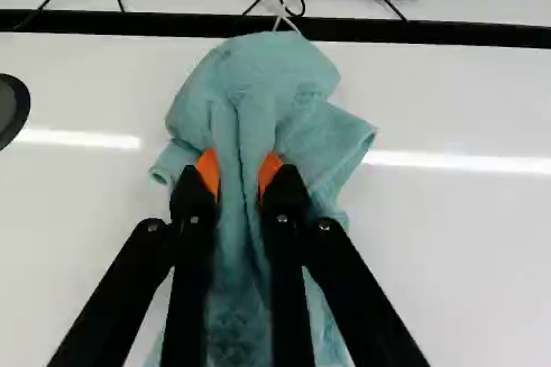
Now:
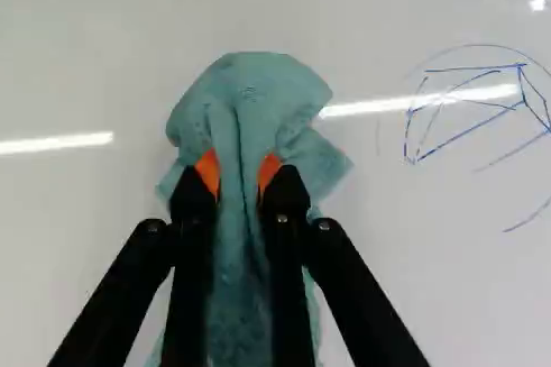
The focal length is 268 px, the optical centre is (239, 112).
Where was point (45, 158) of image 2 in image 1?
out of view
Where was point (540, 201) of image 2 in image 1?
out of view
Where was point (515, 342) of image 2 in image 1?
out of view
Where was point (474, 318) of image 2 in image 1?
out of view
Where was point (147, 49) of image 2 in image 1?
hidden
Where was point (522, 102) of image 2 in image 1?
out of view
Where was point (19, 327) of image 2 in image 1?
out of view
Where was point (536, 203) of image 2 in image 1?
out of view
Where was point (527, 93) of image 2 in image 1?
out of view
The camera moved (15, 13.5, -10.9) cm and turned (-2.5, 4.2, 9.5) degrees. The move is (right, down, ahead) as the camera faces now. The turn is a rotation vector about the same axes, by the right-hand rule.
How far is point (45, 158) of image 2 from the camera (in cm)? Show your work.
Same point in image 1: out of view, so can't triangulate
Estimated depth ≈ 25.6 cm
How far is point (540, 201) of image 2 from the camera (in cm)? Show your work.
Same point in image 1: out of view, so can't triangulate
Estimated depth ≈ 24.2 cm
